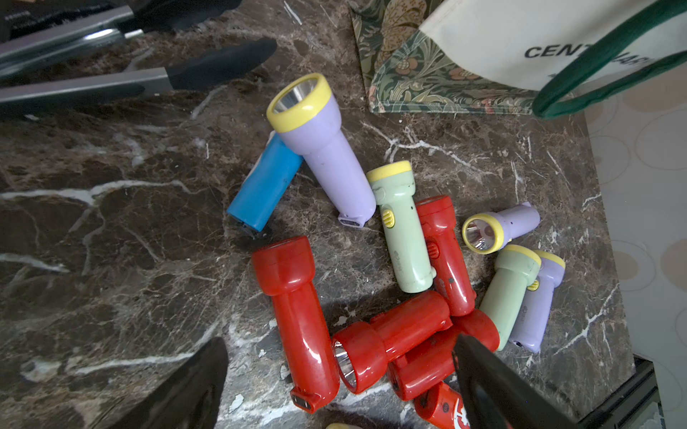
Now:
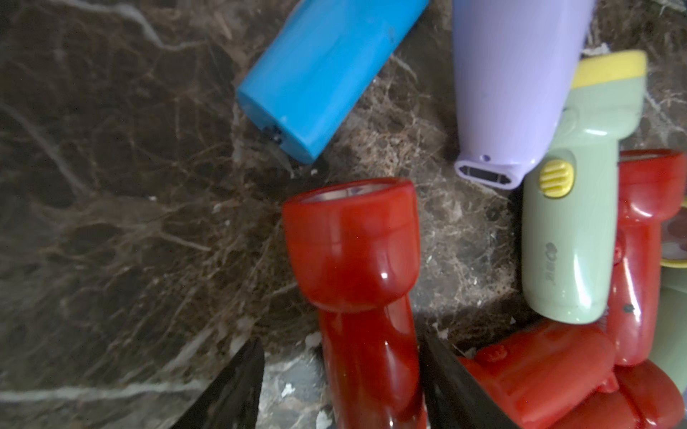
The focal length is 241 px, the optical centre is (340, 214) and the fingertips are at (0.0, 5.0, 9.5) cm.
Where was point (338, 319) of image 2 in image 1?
[278, 298]
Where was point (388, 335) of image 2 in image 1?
[301, 301]
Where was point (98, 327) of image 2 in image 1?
[165, 324]
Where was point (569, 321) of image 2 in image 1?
[415, 291]
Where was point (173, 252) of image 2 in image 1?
[198, 283]
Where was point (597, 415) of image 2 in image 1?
[446, 346]
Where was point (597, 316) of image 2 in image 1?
[429, 285]
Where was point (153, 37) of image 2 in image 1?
[186, 190]
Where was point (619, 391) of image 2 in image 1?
[460, 330]
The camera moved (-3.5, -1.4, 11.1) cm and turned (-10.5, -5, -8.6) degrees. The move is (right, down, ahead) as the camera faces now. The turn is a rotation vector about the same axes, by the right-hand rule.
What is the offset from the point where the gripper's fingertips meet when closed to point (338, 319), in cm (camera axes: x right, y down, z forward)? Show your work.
Match in image 1: (278, 298)
Lens distortion: small
Corrected for the turn = (278, 298) rotated by (10.5, 5, 8.6) degrees = (294, 242)
Shift in y = 242 − 319 = -77 px
Pixels from centre = 242 − 214 = 28 px
Depth = (focal length × move down − pixels from centre × move ahead) / shift = (241 × (-1.4) − 28 × 11.1) / (-77) = (-337.4 − 310.8) / (-77) = -648.2 / (-77) = 8.4 cm
Right of the camera ≈ -0.1 cm
Down from the camera ≈ 3.4 cm
Offset = (right, down, depth) − fingertips = (-0.1, 3.4, 8.4) − (0.0, 5.0, 9.5) = (-0.1, -1.6, -1.1) cm
Is that point where the fingertips would close? no
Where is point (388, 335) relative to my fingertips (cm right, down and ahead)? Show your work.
Match in image 1: (301, 301)
Lens distortion: small
Corrected for the turn = (301, 301) rotated by (10.5, 5, 8.6) degrees = (315, 248)
Shift in y = 248 − 335 = -87 px
Pixels from centre = 248 − 214 = 34 px
Depth = (focal length × move down − pixels from centre × move ahead) / shift = (241 × (-1.4) − 34 × 11.1) / (-87) = (-337.4 − 377.4) / (-87) = -714.8 / (-87) = 8.2 cm
Right of the camera ≈ 1.7 cm
Down from the camera ≈ 3.9 cm
Offset = (right, down, depth) − fingertips = (1.7, 3.9, 8.2) − (0.0, 5.0, 9.5) = (1.7, -1.1, -1.3) cm
Is that point where the fingertips would close? maybe
